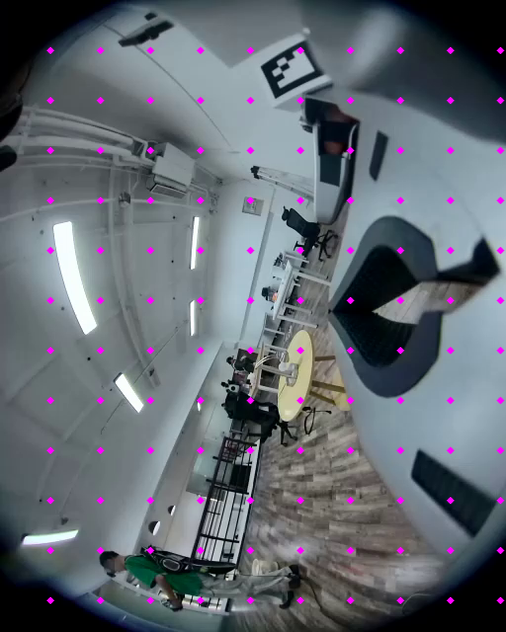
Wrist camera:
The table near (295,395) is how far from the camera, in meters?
0.78 m
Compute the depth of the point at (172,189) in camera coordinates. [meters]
1.95 m
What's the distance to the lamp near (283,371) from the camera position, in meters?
0.89 m
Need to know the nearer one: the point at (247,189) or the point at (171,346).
The point at (247,189)
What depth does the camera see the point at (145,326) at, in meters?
3.11 m
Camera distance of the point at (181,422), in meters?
3.34 m
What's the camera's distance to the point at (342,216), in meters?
2.20 m
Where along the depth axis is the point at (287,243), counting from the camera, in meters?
4.15 m
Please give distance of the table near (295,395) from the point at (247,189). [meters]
4.85 m
